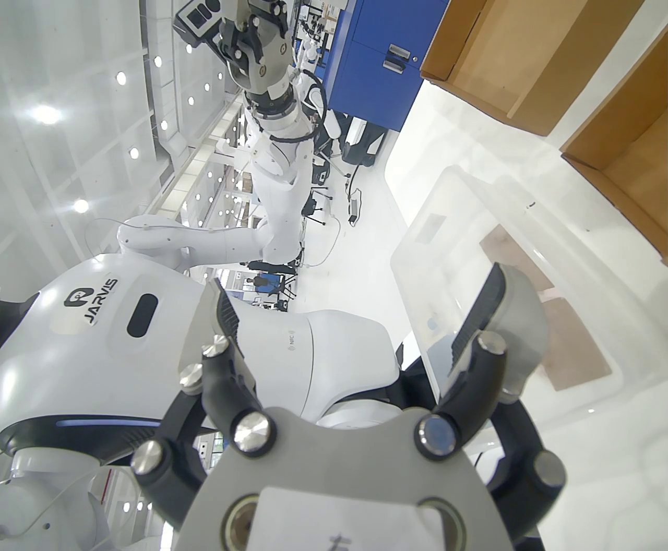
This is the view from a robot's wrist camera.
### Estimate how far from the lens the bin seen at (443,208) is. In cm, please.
That's 39 centimetres.

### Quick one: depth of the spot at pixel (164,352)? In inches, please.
About 13 inches from the camera.

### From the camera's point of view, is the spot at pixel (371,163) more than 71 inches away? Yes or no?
Yes

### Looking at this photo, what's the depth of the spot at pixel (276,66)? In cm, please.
About 27 centimetres.

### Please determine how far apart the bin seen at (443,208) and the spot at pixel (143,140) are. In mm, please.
Around 5849 millimetres, point to point.

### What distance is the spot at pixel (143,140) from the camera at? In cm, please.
427 centimetres.

